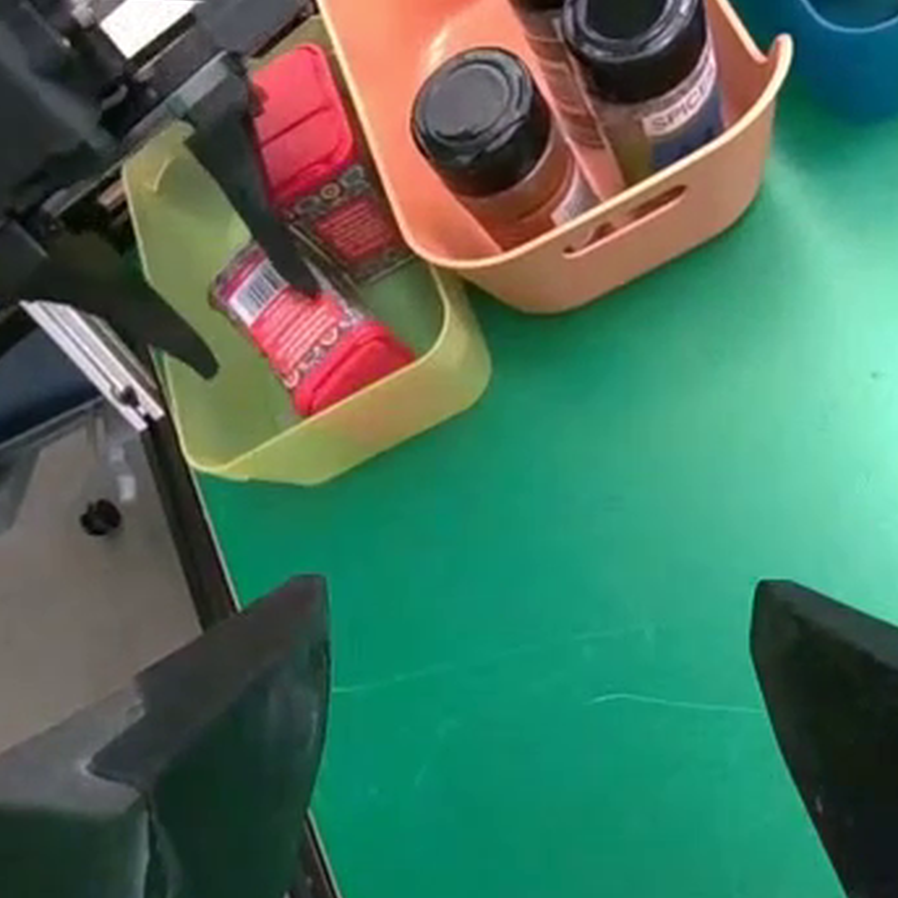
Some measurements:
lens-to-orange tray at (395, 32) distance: 40 centimetres
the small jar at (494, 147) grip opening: 4 centimetres
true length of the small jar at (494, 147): 7 centimetres
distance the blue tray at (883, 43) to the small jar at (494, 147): 14 centimetres
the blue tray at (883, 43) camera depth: 29 centimetres
